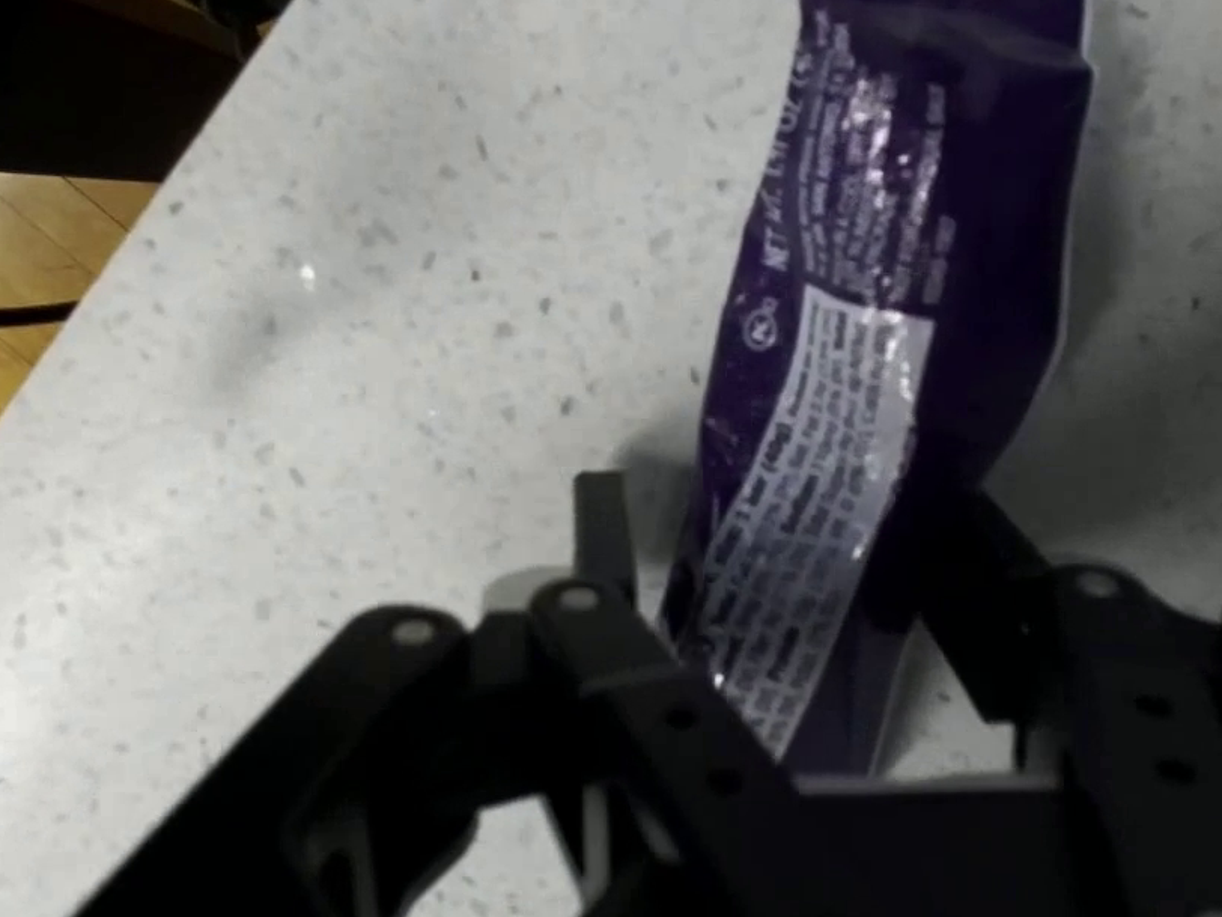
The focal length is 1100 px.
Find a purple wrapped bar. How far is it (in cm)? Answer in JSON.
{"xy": [948, 160], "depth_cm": 12.9}
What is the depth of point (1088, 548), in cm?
16.9
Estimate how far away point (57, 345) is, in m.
0.183
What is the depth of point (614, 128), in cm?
16.6
